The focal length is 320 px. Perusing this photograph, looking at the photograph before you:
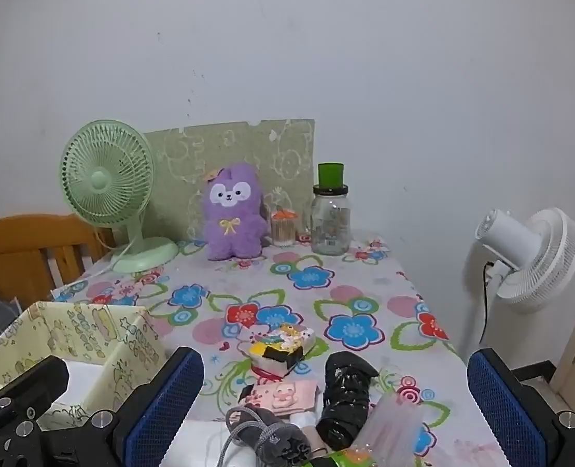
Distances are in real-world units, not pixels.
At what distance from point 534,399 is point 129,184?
639 mm

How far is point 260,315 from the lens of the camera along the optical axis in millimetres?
466

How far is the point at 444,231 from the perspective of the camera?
79.5cm

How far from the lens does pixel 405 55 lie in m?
0.66

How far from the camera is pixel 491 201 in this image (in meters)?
0.76

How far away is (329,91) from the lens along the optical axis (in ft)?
2.29

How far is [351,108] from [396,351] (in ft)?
1.85

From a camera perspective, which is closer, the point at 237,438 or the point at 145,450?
the point at 145,450

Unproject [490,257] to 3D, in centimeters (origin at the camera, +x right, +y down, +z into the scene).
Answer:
(60.2, 6.3, 81.3)

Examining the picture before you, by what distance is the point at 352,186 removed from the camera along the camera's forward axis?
767 millimetres

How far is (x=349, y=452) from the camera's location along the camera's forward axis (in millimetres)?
210

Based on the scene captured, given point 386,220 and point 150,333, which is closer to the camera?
point 150,333

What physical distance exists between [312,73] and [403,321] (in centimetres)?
57.8

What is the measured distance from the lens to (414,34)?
637 millimetres

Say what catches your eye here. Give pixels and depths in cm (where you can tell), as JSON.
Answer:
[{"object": "flowered cloth", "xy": [363, 291], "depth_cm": 51.5}, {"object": "grey drawstring pouch", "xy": [267, 439], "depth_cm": 20.2}, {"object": "small yellow printed pack", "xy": [280, 351], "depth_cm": 35.1}, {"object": "clear packet", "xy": [397, 423]}, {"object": "green desk fan", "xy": [109, 185], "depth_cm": 54.0}, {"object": "crumpled black bag", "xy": [345, 402], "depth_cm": 26.3}]

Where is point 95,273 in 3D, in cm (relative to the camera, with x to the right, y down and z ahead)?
(-45.0, 8.1, 64.3)

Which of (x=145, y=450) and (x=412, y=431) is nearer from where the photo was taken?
(x=145, y=450)

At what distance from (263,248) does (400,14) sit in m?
0.67
